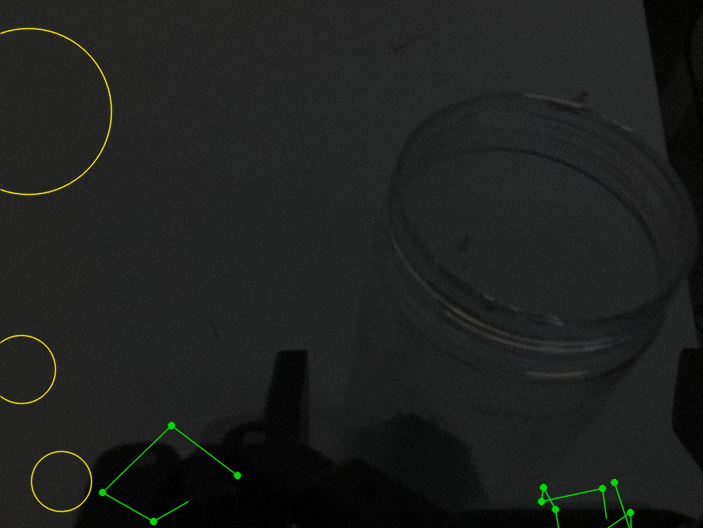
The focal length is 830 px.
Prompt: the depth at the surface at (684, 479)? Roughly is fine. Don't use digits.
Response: Thirty-two centimetres.

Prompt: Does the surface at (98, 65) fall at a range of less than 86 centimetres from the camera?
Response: Yes.

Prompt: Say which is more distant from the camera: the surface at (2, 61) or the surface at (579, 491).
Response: The surface at (2, 61).

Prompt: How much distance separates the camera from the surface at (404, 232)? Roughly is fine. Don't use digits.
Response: Sixteen centimetres.

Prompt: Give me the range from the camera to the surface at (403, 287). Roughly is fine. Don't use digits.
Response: Sixteen centimetres.

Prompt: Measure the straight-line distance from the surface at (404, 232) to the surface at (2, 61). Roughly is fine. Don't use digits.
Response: Thirty-four centimetres.

